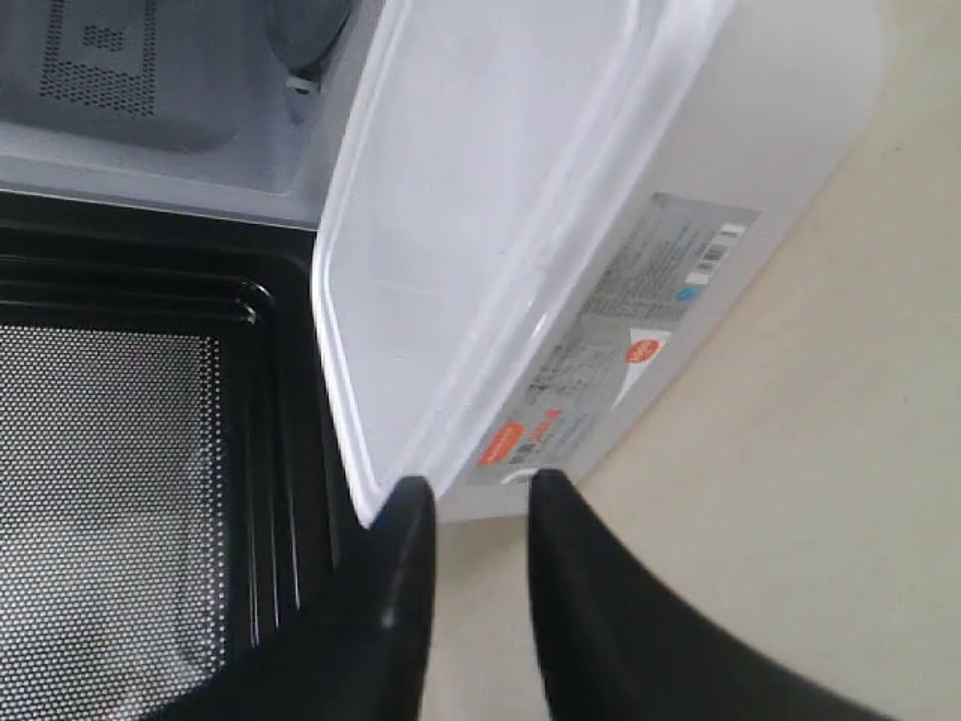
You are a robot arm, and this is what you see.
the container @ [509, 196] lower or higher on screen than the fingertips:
Higher
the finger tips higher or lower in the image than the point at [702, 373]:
Lower
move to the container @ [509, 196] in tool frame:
Right by 0.4 in, up by 1.6 in, forward by 2.8 in
